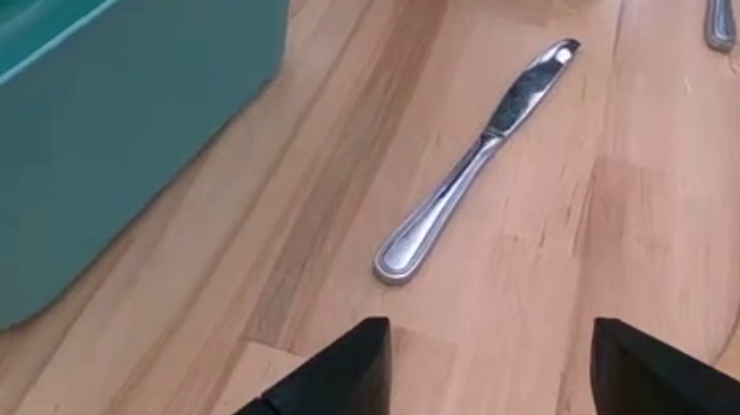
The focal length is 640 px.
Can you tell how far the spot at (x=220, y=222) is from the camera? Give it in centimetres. 30.8 centimetres
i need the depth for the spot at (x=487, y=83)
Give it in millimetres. 377 millimetres
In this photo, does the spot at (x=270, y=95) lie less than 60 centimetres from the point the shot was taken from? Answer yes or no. yes
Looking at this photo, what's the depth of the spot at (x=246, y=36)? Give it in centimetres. 31.5 centimetres
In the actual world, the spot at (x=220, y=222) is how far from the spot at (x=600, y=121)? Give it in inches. 8.6 inches
